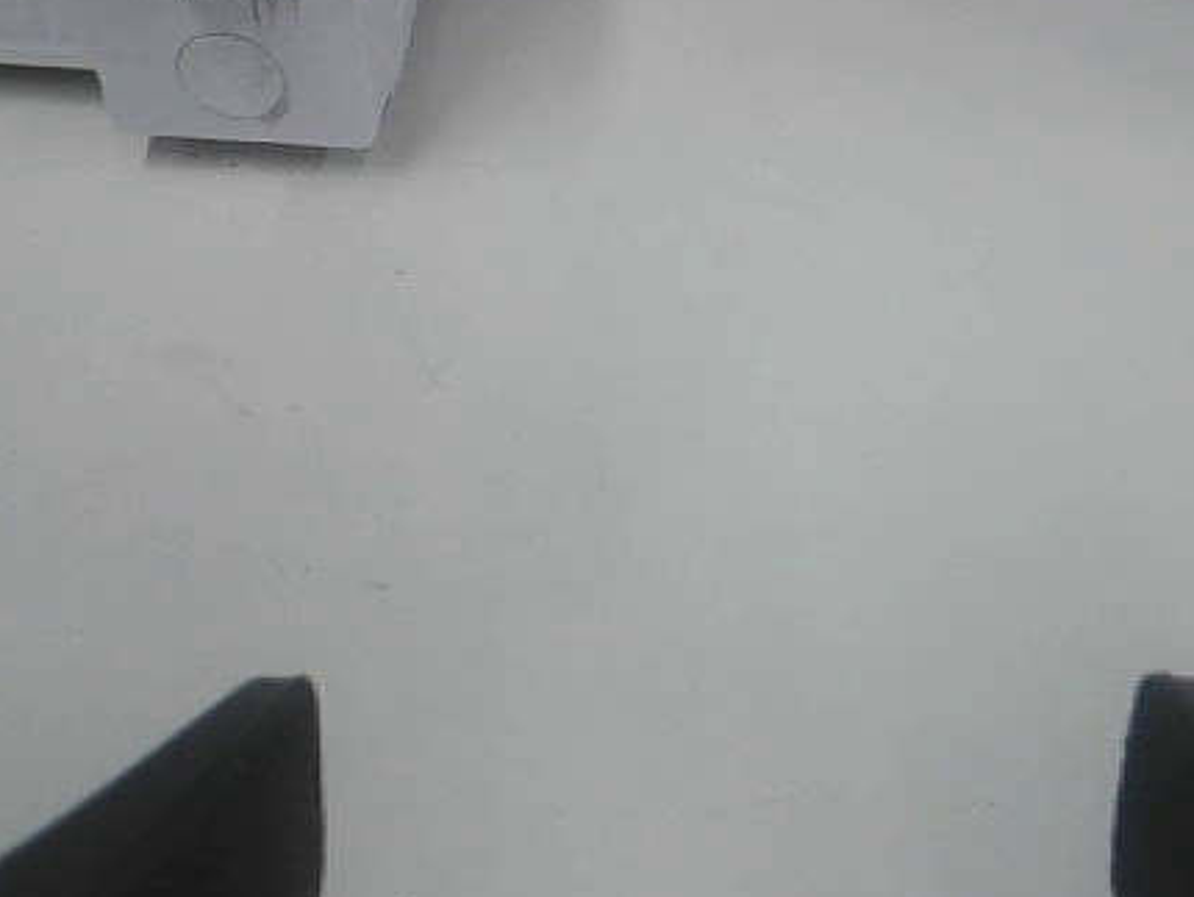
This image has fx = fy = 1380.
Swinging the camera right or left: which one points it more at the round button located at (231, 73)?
Left
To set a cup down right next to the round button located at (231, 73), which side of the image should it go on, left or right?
Left
